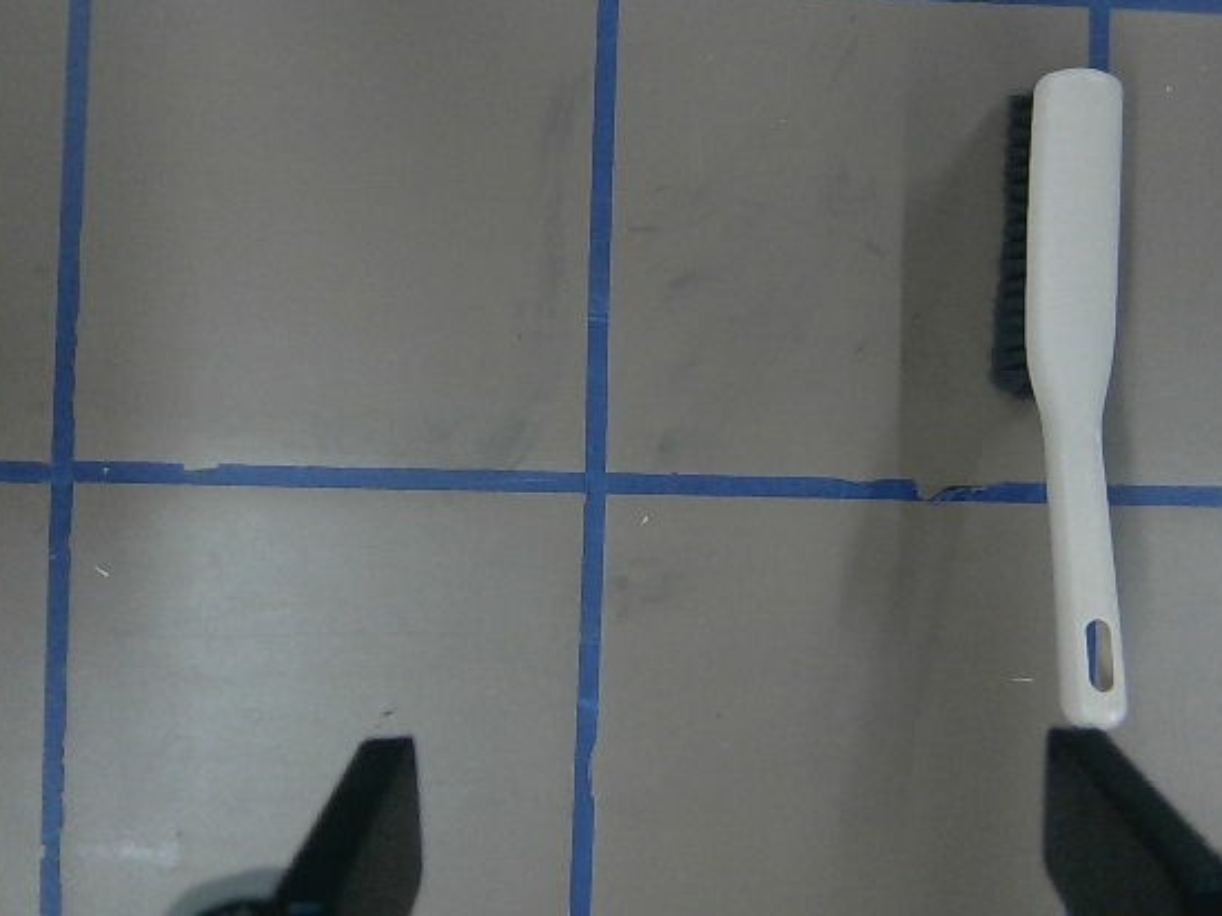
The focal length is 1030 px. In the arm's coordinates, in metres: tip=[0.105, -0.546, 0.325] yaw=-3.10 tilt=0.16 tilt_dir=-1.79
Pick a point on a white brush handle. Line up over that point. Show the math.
White brush handle: at (1076, 127)
Where the gripper would land: (651, 547)
Gap right in the image ≈ 0.184 m
Gap up in the image ≈ 0.183 m
Image right, in the arm's axes = (cos(yaw), sin(yaw)) = (cos(-3.10), sin(-3.10)) = (-0.999, -0.042)
Image up, in the arm's axes = (-sin(yaw), cos(yaw)) = (0.042, -0.999)
Move = gap right × image right + gap up × image up = 0.184 × (-0.999, -0.042) + 0.183 × (0.042, -0.999) = (-0.176, -0.191) m
Goal = tip + move = (0.105, -0.546) + (-0.176, -0.191) = (-0.071, -0.737) m
Distance to move = √((-0.176)² + (-0.191)²) = 0.260 m
Lined up already (within 0.02 m)? 0.260 ≥ 0.02, so no
